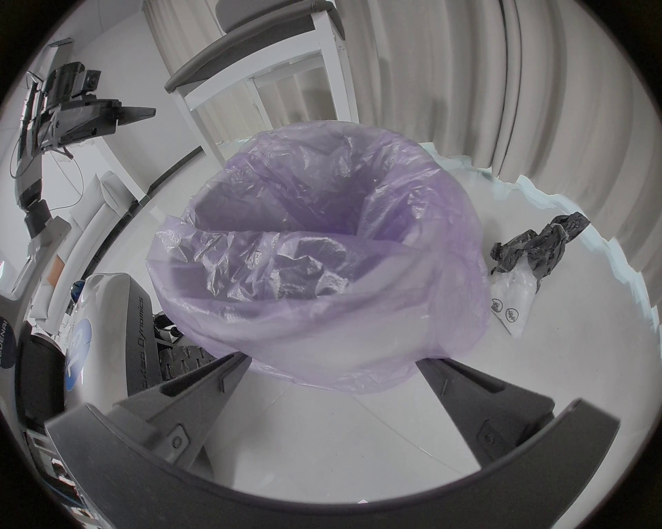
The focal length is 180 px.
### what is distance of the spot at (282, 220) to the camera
Around 225 millimetres.

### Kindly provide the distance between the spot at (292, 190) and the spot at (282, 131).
Around 73 millimetres.

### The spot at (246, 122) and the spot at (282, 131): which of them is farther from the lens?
The spot at (246, 122).

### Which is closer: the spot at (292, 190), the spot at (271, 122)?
The spot at (292, 190).

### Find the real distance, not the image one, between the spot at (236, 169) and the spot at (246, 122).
Around 1643 millimetres.

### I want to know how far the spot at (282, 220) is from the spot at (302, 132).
Around 110 millimetres.

